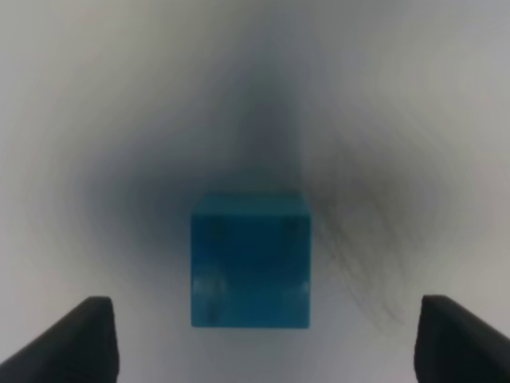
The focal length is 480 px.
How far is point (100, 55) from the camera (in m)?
0.192
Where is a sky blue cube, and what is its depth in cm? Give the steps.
Pixel: (250, 239)
Edges: (191, 260), (310, 260)
Apparent span = 310 - 191 = 119 px
Real span ≈ 4.1 cm
Depth = focal length × real span / apparent span = 480 × 4.1 / 119 = 16.5 cm
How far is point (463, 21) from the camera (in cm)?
18.7
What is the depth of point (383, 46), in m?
0.189
